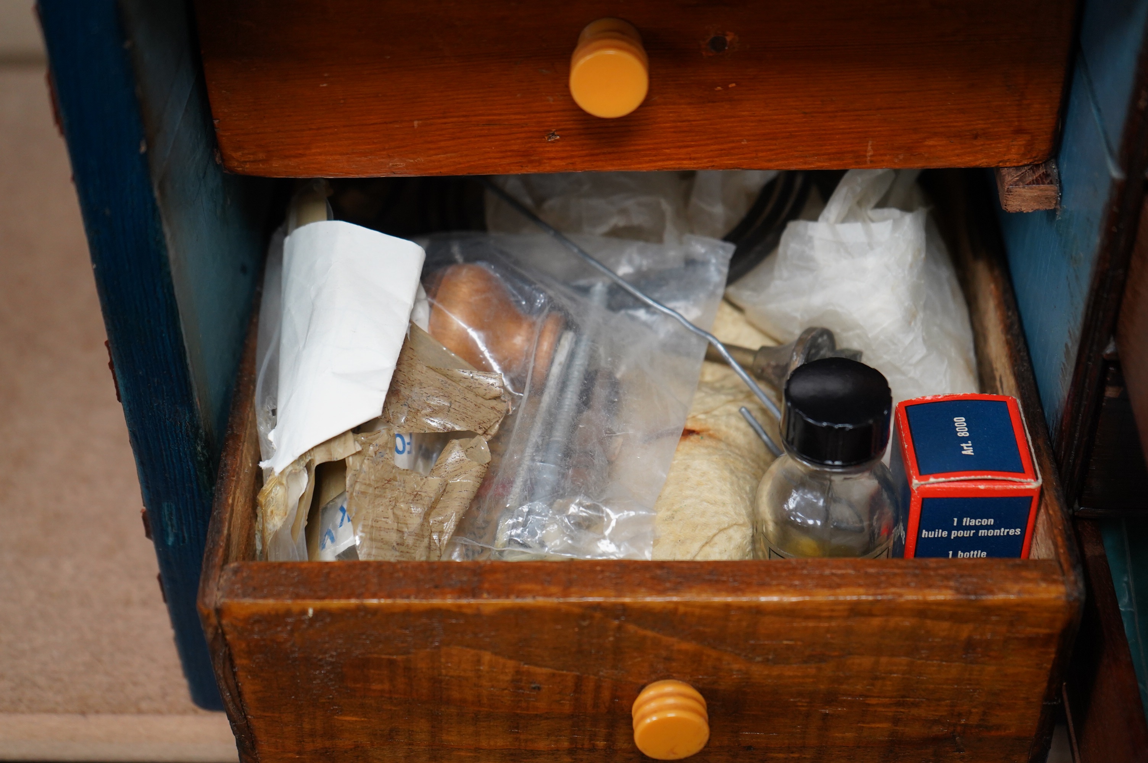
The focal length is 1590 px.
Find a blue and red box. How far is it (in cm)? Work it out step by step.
Pixel: (964, 477)
Endpoints: (947, 395), (982, 557)
Span in the image = √((982 − 947)² + (557 − 395)²) = 166 px
Physical span ≈ 3.4 cm
Distance = focal length × physical span ÷ span in the image = 1590 × 3.4 ÷ 166 = 32.6 cm
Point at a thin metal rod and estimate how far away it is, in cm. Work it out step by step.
Pixel: (638, 295)
Endpoints: (480, 178), (781, 412)
Span in the image = √((781 − 480)² + (412 − 178)²) = 381 px
Physical span ≈ 9.5 cm
Distance = focal length × physical span ÷ span in the image = 1590 × 9.5 ÷ 381 = 39.6 cm
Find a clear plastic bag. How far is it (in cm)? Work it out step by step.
Pixel: (574, 383)
Endpoints: (567, 556), (579, 237)
Span in the image = √((579 − 567)² + (556 − 237)²) = 319 px
Physical span ≈ 7.5 cm
Distance = focal length × physical span ÷ span in the image = 1590 × 7.5 ÷ 319 = 37.4 cm
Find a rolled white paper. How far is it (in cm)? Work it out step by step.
Pixel: (339, 330)
Endpoints: (281, 470), (366, 230)
Span in the image = √((366 − 281)² + (470 − 230)²) = 255 px
Physical span ≈ 5.6 cm
Distance = focal length × physical span ÷ span in the image = 1590 × 5.6 ÷ 255 = 34.9 cm
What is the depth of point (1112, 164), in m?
0.306
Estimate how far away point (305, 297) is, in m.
0.354
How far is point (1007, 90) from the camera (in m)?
0.333
